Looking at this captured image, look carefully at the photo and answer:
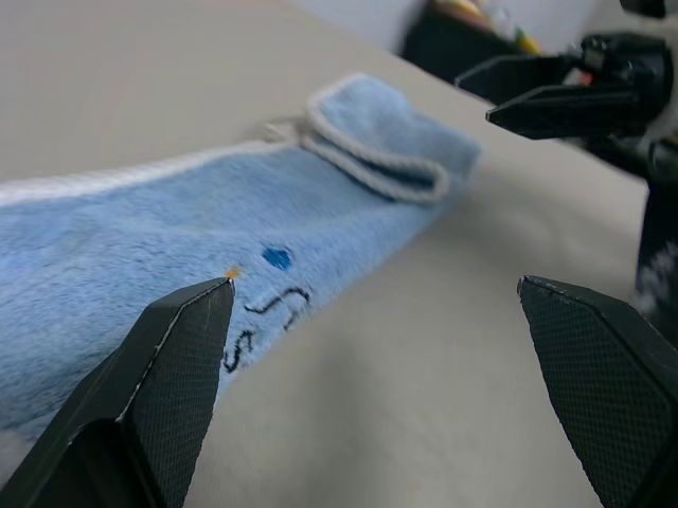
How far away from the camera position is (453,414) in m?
0.146

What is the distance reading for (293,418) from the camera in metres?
0.125

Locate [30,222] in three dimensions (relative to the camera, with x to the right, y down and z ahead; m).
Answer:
(-0.099, -0.011, 0.132)

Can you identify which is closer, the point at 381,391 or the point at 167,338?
the point at 167,338

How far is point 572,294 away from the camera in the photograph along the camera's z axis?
0.082m

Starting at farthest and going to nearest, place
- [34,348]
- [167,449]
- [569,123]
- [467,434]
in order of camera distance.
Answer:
[569,123], [467,434], [34,348], [167,449]

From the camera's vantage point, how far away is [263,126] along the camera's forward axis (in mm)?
272

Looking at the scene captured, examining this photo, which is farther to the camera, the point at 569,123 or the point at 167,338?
the point at 569,123

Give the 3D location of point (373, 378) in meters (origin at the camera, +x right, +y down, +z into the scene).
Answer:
(0.012, 0.043, 0.145)

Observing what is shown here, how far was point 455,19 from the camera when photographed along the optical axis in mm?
920

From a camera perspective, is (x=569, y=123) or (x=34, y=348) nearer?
(x=34, y=348)

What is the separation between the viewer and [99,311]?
0.113 metres

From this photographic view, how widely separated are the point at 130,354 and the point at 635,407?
0.257 feet

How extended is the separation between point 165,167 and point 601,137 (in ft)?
0.759

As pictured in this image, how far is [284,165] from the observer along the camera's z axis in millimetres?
229

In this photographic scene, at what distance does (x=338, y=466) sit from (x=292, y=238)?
86 millimetres

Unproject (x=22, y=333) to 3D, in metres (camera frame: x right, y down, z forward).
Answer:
(-0.078, 0.019, 0.101)

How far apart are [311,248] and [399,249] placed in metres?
0.061

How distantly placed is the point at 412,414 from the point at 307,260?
0.067 metres

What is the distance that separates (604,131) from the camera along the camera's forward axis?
229 mm

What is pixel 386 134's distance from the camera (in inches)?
11.17

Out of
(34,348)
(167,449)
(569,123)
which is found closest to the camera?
(167,449)

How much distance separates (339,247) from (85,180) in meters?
0.105
